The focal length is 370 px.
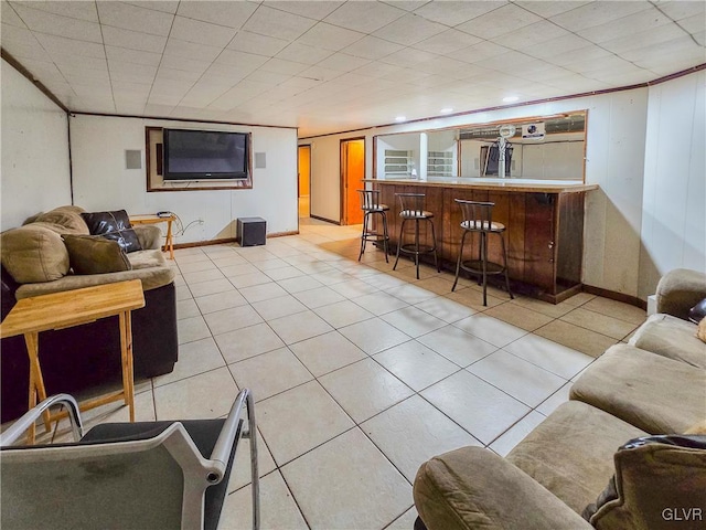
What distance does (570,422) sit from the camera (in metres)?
1.38

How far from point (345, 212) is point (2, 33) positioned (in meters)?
6.90

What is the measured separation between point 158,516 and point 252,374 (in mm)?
1803

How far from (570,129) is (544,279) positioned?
2.15m

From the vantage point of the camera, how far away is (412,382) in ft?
8.09

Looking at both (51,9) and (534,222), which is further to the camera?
(534,222)

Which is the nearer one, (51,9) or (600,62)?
(51,9)

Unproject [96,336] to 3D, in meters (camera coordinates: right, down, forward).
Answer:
(-1.53, 0.42, 2.23)

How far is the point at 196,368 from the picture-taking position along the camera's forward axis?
2635 mm

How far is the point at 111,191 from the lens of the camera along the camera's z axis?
6.03 meters

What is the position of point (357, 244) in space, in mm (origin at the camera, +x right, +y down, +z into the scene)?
(92, -378, 6934)

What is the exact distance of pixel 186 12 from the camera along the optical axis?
2.12 meters

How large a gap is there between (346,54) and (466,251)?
9.35ft

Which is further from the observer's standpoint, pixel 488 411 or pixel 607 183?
pixel 607 183

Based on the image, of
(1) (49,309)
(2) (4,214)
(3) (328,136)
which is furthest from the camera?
(3) (328,136)

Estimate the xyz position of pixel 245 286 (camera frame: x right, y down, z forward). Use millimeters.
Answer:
(-1298, 260, 4520)

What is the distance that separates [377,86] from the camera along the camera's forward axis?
3996 mm

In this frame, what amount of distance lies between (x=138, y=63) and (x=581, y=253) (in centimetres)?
483

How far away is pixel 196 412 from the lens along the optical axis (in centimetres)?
215

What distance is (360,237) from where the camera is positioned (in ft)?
24.7

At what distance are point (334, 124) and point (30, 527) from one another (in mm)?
7195

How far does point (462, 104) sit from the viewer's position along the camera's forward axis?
5.04m

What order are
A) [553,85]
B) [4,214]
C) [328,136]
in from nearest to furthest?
[4,214] < [553,85] < [328,136]
